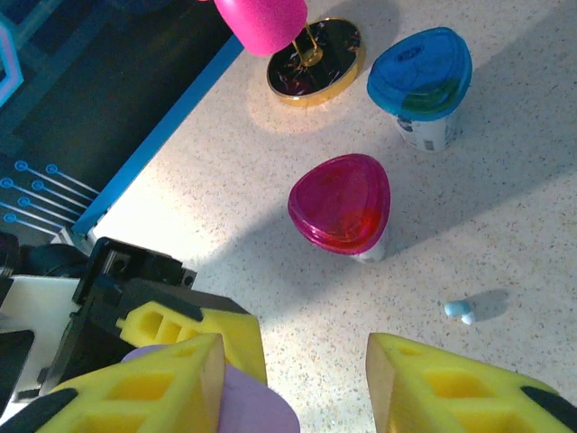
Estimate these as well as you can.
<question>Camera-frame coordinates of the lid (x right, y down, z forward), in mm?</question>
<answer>(-9, 55, 101)</answer>
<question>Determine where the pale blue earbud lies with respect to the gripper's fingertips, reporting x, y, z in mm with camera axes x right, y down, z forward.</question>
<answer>(157, 49, 232)</answer>
